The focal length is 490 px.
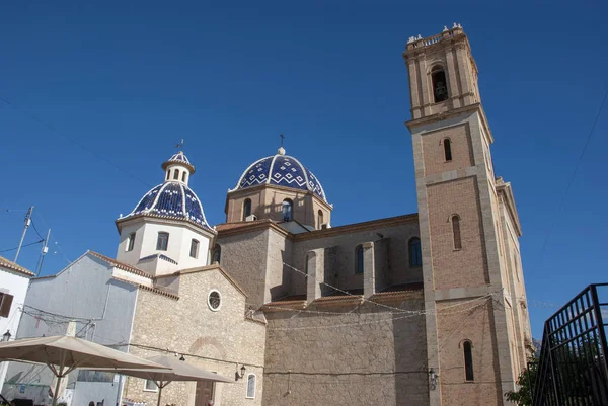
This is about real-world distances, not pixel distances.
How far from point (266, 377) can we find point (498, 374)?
902 cm

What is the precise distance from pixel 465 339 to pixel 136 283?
11.1m

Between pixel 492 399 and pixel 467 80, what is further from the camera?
pixel 467 80

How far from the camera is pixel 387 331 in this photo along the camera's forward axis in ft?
59.8

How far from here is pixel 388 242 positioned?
21750mm

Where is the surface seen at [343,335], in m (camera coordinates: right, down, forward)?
(1.52, 5.17, 19.03)

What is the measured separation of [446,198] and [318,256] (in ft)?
19.4

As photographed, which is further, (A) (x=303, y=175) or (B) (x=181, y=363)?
(A) (x=303, y=175)

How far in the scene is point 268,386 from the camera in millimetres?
19812

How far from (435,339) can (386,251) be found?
5.21 meters

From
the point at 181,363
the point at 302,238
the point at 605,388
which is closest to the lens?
the point at 605,388

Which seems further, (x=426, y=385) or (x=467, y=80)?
(x=467, y=80)

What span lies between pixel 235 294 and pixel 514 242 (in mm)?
13512

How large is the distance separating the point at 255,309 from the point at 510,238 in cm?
1171

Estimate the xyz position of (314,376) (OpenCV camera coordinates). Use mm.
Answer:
(413, 6731, 19000)

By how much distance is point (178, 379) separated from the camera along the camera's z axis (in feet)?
38.9

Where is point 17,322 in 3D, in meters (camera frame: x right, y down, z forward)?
(-9.35, 3.90, 15.97)

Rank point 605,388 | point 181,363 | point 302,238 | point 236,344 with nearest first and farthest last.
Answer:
1. point 605,388
2. point 181,363
3. point 236,344
4. point 302,238

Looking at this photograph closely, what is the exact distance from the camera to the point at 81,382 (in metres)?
14.3

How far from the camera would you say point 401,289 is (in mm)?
19562

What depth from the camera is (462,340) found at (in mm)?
16781

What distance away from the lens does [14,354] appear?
28.2 feet

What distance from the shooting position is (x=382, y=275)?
20844 millimetres
